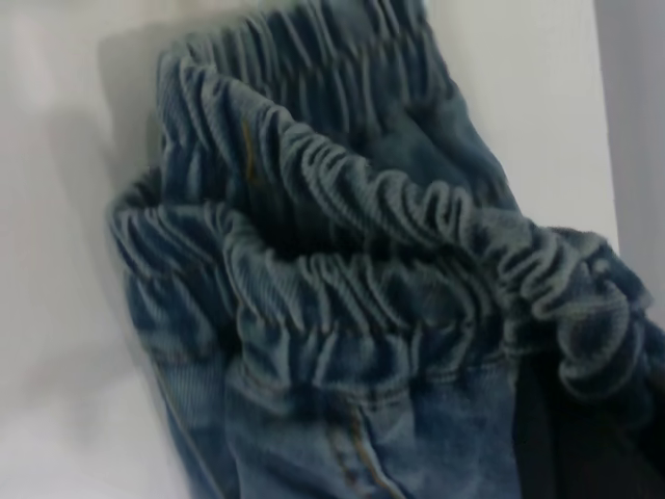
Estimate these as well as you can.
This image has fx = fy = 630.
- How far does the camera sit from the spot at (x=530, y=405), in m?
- 0.116 m
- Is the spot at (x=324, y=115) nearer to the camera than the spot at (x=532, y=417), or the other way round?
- the spot at (x=532, y=417)
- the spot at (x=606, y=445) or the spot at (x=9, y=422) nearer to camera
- the spot at (x=606, y=445)
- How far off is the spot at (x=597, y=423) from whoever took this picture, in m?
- 0.101 m
